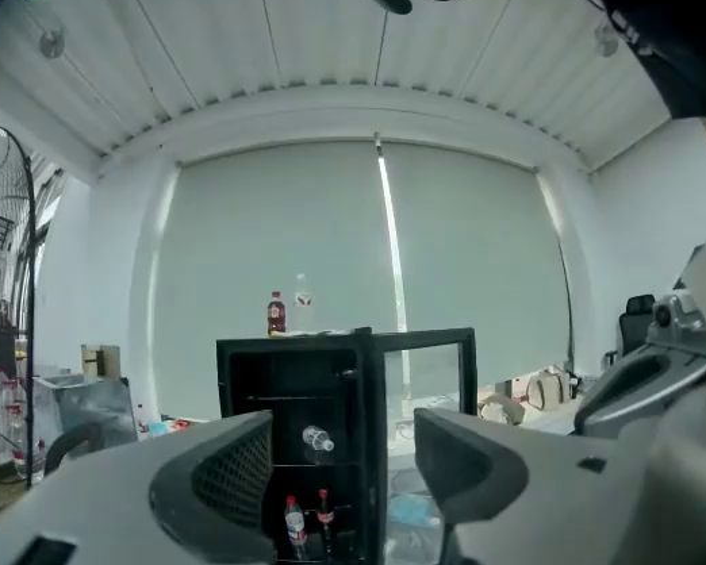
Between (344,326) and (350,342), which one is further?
(344,326)

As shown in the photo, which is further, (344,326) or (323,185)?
(323,185)

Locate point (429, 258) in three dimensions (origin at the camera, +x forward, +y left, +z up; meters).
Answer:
(1.396, -0.537, 0.173)

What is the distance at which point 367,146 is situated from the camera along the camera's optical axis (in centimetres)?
162.1

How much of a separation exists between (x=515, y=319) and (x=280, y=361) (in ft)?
5.62

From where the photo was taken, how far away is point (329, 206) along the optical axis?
56.87 inches

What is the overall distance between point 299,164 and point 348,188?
0.47 meters

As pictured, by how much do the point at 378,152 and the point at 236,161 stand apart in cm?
123.5

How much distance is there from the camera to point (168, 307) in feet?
3.89

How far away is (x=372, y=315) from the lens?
4.163 ft

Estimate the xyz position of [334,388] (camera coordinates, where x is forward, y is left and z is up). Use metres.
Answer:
(0.539, 0.052, -0.308)

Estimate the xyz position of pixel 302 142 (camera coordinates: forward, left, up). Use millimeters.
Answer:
(1605, 430, 1242)

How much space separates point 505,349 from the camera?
129.7 centimetres

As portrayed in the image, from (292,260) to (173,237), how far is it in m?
1.08

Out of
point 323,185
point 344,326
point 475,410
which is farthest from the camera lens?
point 323,185

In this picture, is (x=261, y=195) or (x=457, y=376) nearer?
(x=457, y=376)

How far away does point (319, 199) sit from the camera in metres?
1.46

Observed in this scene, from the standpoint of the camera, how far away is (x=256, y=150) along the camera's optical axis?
1.58 metres

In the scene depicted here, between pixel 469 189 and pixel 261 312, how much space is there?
191.6 centimetres

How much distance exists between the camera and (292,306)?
4.106ft

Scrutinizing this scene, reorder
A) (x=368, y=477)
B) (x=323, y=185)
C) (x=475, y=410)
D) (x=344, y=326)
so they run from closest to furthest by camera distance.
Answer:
(x=368, y=477)
(x=475, y=410)
(x=344, y=326)
(x=323, y=185)

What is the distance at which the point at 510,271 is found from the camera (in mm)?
1442

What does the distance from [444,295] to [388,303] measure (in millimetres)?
407
